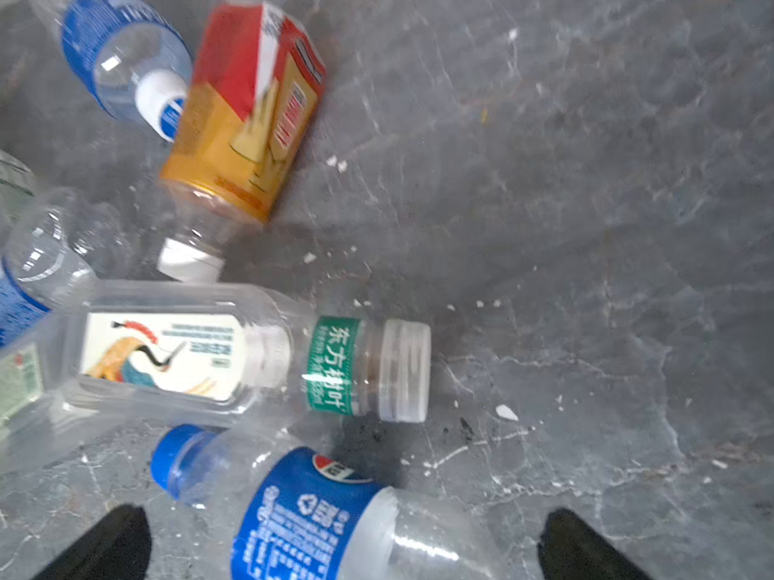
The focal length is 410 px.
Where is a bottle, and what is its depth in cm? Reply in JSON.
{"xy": [127, 53], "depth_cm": 23.1}
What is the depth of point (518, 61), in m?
0.208
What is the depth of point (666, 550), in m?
0.155
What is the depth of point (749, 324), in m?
0.159
